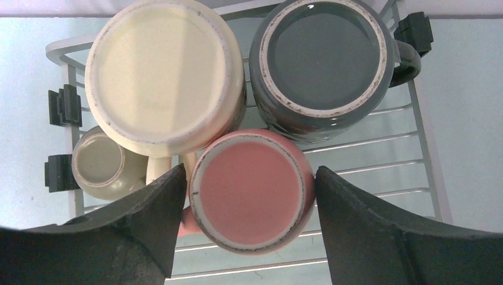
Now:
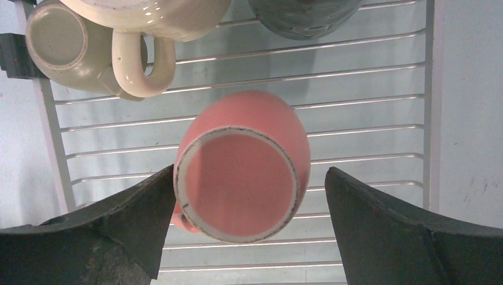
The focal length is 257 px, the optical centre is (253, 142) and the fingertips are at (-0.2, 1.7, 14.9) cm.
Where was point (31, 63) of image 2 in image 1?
[71, 178]
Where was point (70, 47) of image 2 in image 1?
[109, 167]
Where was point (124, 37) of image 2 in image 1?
[158, 161]
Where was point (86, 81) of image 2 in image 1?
[118, 193]
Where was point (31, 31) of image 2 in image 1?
[78, 154]
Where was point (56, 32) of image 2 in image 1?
[99, 155]
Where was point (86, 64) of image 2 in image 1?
[121, 179]
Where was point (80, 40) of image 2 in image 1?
[119, 161]
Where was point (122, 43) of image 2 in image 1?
[156, 167]
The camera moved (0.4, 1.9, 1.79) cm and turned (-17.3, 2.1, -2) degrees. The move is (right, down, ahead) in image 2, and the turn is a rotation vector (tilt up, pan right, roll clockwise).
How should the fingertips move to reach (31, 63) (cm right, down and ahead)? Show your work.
Match in image 1: (71, 178)
Lens distortion: small, but the parallax is too slight for a reliable depth
Estimated depth: about 18.4 cm
Right of the camera: about -16.2 cm
Down from the camera: about -5.8 cm
From the fingertips = (right, down, depth) - fingertips = (-16.2, -5.8, 18.4) - (-0.2, 1.7, 14.9) = (-16.0, -7.5, 3.5) cm
Is that point where the fingertips would close? no
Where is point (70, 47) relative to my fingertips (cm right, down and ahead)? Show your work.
Match in image 1: (109, 167)
Lens distortion: small
Without the rotation = (109, 167) rotated by (17.3, -2.1, 2) degrees = (94, 83)
Parallax in y = 83 - 47 = 36 px
Pixels from centre = 83 - 142 = -59 px
Depth = (focal length * move down - pixels from centre * move ahead) / parallax = (257 * 1.9 - (-59) * 1.79) / 36 = (488.3 - (-105.61)) / 36 = 593.91 / 36 = 16.5 cm
Right of the camera: about -11.9 cm
Down from the camera: about -6.2 cm
From the fingertips = (right, down, depth) - fingertips = (-11.9, -6.2, 16.5) - (-0.2, 1.7, 14.9) = (-11.7, -7.9, 1.6) cm
Is that point where the fingertips would close? no
